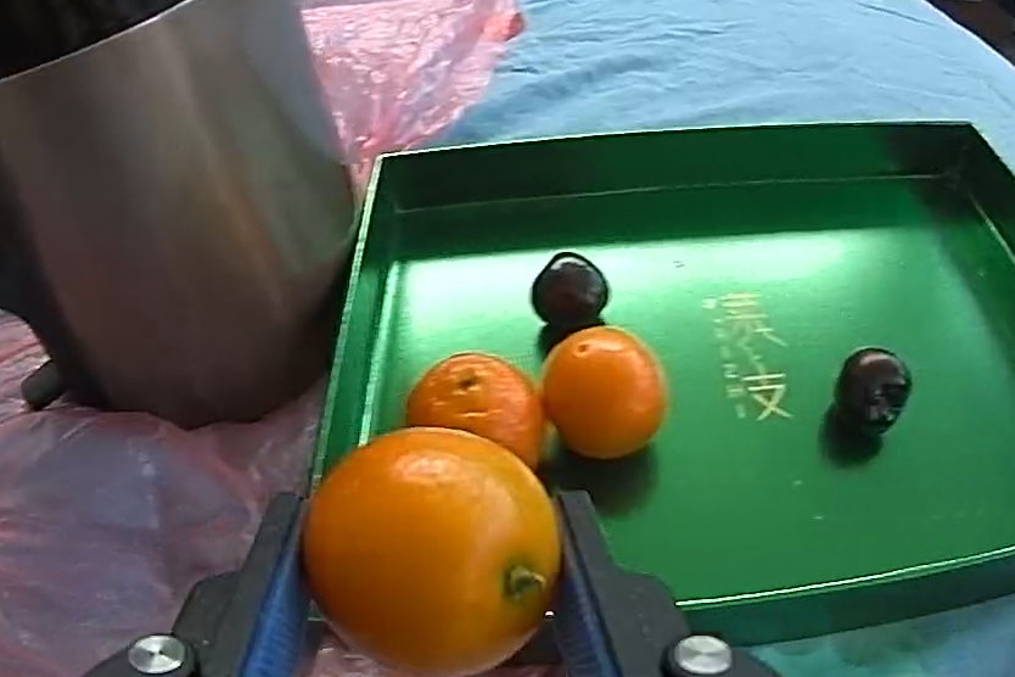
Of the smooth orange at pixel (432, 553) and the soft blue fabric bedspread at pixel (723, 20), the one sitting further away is the soft blue fabric bedspread.
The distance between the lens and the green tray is 29.4 cm.
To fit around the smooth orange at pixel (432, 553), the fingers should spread 3.7 cm.
